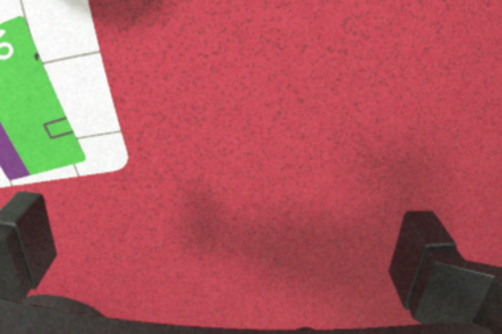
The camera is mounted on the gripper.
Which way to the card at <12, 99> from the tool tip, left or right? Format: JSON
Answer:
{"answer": "left"}
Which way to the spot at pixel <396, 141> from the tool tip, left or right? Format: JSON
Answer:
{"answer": "right"}
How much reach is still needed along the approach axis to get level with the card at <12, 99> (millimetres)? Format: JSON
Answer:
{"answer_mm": 79}
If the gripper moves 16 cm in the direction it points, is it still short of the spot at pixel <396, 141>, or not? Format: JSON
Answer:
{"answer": false}
